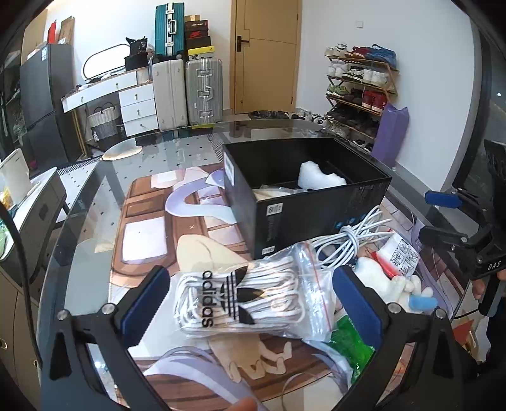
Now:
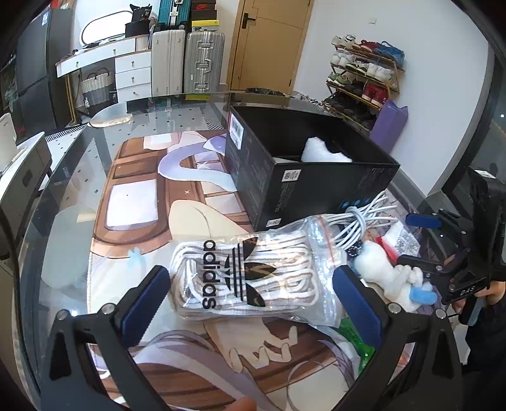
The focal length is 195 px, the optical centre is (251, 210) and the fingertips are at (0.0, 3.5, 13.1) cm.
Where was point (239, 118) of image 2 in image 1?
[230, 157]
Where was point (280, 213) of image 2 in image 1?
[273, 241]
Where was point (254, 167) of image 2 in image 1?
[245, 203]
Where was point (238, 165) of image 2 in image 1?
[234, 200]
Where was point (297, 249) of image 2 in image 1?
[283, 274]
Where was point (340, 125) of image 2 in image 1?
[333, 144]
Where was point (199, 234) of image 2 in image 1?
[203, 264]
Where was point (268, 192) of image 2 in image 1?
[257, 226]
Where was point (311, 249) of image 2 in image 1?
[298, 272]
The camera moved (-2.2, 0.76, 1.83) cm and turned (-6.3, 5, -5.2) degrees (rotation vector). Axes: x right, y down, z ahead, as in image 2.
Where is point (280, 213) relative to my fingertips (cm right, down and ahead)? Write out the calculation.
Match in image 1: (273, 241)
Lens distortion: small
Corrected for the turn = (273, 241) rotated by (6.3, -5, 5.2) degrees = (254, 220)
Disparity in x = 254 − 280 = -26 px
Pixels from centre = 254 − 251 = 3 px
Depth = (focal length × move right − pixels from centre × move ahead) ÷ disparity = (195 × (-2.2) − 3 × 1.83) ÷ (-26) = (-429 − 5.49) ÷ (-26) = -434.49 ÷ (-26) = 16.7 cm
Right of the camera = (x − centre x) × depth ÷ focal length = (280 − 251) × 16.7 ÷ 195 = 2.5 cm
Down from the camera = (y − centre y) × depth ÷ focal length = (213 − 210) × 16.7 ÷ 195 = 0.3 cm
Offset = (right, down, depth) − fingertips = (2.5, 0.3, 16.7) − (0.0, 3.5, 13.1) = (2.5, -3.2, 3.6) cm
Would the fingertips close on that exact spot? no
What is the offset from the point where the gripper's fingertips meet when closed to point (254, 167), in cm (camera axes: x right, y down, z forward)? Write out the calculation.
Match in image 1: (245, 203)
Lens distortion: small
Corrected for the turn = (245, 203) rotated by (6.3, -5, 5.2) degrees = (229, 180)
Disparity in x = 229 − 254 = -25 px
Pixels from centre = 229 − 251 = -22 px
Depth = (focal length × move right − pixels from centre × move ahead) ÷ disparity = (195 × (-2.2) − (-22) × 1.83) ÷ (-25) = (-429 − (-40.26)) ÷ (-25) = -388.74 ÷ (-25) = 15.5 cm
Right of the camera = (x − centre x) × depth ÷ focal length = (254 − 251) × 15.5 ÷ 195 = 0.2 cm
Down from the camera = (y − centre y) × depth ÷ focal length = (167 − 210) × 15.5 ÷ 195 = -3.4 cm
Offset = (right, down, depth) − fingertips = (0.2, -3.4, 15.5) − (0.0, 3.5, 13.1) = (0.2, -6.9, 2.4) cm
Would the fingertips close on that exact spot? no
